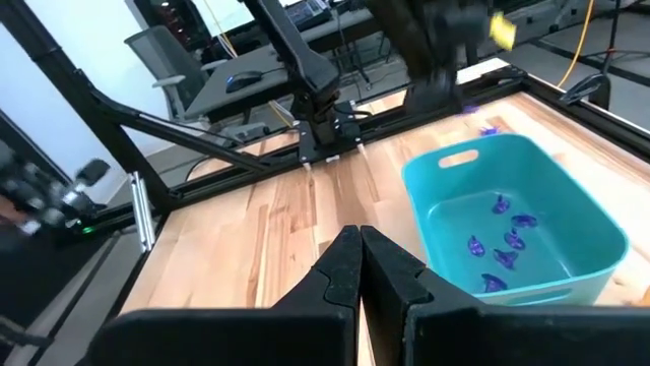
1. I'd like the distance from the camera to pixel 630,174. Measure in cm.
about 37.2 centimetres
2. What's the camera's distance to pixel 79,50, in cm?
about 252.3 centimetres
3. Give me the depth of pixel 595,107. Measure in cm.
about 45.9 centimetres
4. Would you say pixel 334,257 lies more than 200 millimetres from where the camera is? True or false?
false
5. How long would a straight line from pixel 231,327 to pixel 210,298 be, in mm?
about 456 millimetres
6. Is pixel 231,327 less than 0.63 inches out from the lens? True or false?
false
